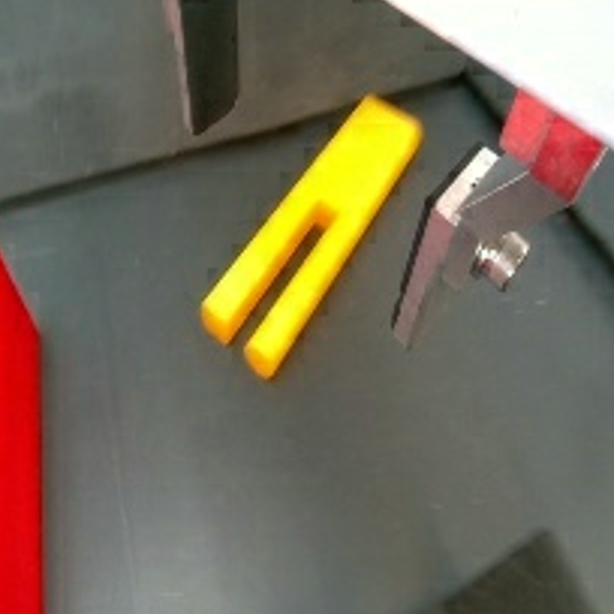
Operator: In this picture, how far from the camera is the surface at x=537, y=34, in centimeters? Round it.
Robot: 7 cm
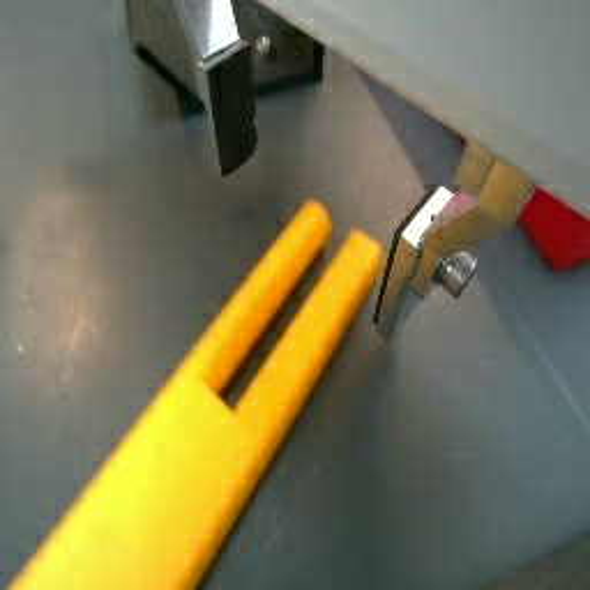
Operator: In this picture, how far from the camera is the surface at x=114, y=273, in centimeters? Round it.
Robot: 16 cm
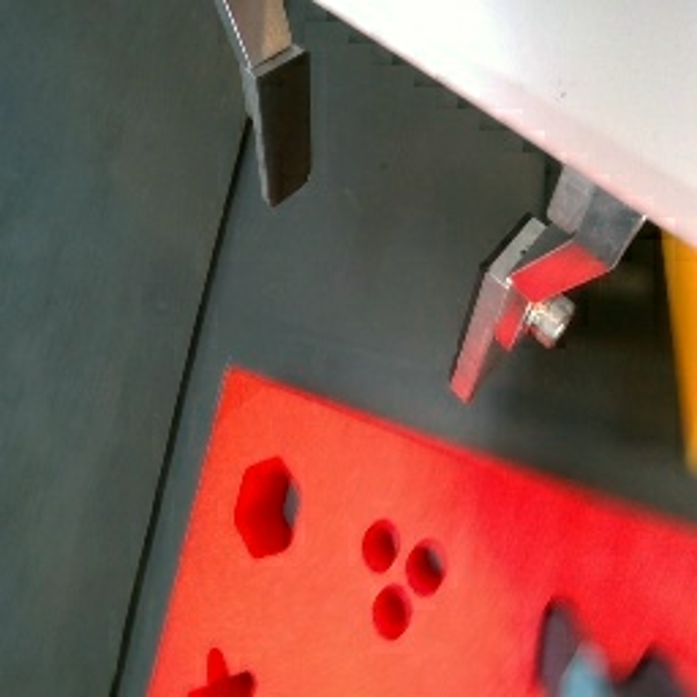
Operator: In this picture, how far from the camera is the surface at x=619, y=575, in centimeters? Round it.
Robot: 15 cm
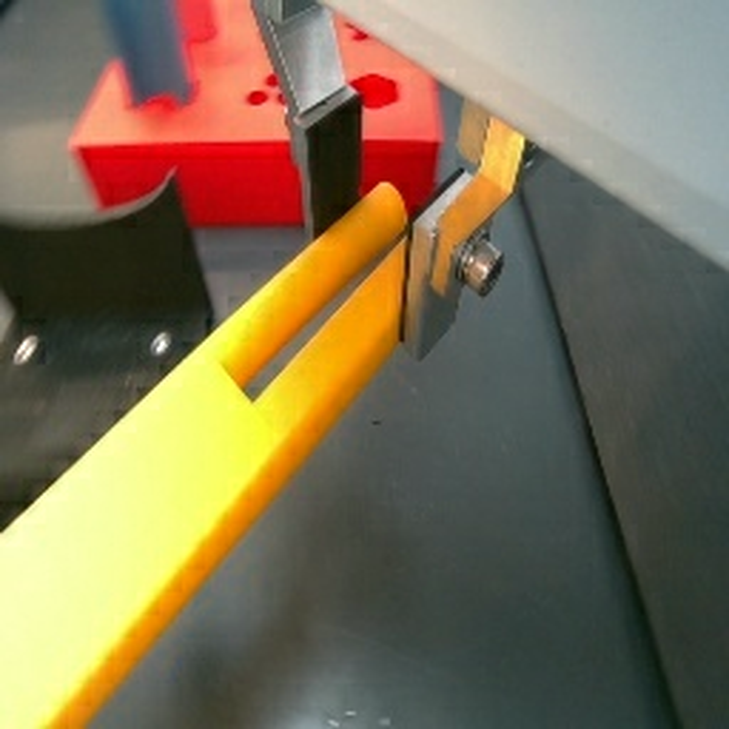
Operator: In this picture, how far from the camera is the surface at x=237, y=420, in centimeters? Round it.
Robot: 13 cm
